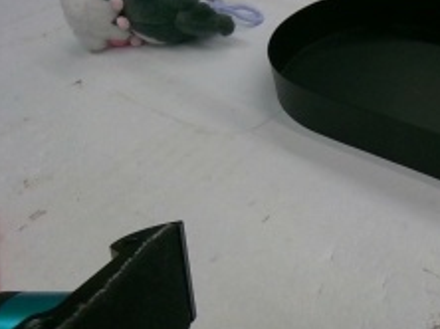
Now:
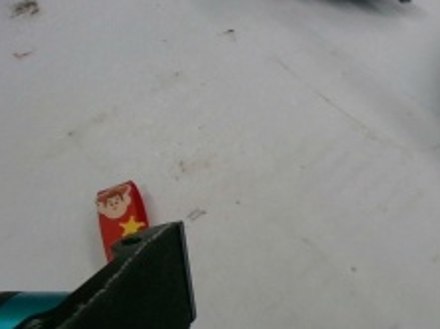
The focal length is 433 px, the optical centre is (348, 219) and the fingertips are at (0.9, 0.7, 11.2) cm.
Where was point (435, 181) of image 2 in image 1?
[253, 150]
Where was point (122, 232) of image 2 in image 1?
out of view
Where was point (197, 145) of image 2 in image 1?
[41, 166]
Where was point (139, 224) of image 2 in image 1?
out of view
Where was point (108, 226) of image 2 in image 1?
out of view
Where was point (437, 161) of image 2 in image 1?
[255, 137]
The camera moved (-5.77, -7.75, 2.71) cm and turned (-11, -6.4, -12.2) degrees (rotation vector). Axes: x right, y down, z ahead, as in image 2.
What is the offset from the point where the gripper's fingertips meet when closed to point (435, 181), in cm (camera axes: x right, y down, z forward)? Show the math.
Match in image 1: (253, 150)
Lens distortion: small
With the camera's turn undone = (253, 150) rotated by (11, 6.4, 12.2) degrees = (325, 49)
Shift in y = 49 - 181 = -132 px
Pixels from centre = 49 - 219 = -170 px
Depth = (focal length · move down - pixels from centre · move ahead) / shift = (433 · (-7.75) - (-170) · 2.71) / (-132) = (-3355.75 - (-460.7)) / (-132) = -2895.05 / (-132) = 21.9 cm
Right of the camera = (x - centre x) · depth / focal length = (435 - 348) · 21.9 / 433 = 4.4 cm
Down from the camera = (y - centre y) · depth / focal length = (181 - 219) · 21.9 / 433 = -1.9 cm
From the fingertips = (right, down, depth) - fingertips = (4.4, -1.9, 21.9) - (0.9, 0.7, 11.2) = (3.5, -2.6, 10.7) cm
Between the fingers? no
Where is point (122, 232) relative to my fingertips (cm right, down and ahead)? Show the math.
Match in image 1: out of view, so can't triangulate
Estimated depth ≈ 19.2 cm
Right of the camera = (x - centre x) · depth / focal length = (122 - 348) · 19.2 / 433 = -10.0 cm
Down from the camera = (y - centre y) · depth / focal length = (232 - 219) · 19.2 / 433 = 0.6 cm
From the fingertips = (right, down, depth) - fingertips = (-10.0, 0.6, 19.2) - (0.9, 0.7, 11.2) = (-10.9, -0.1, 8.0) cm
Between the fingers? no
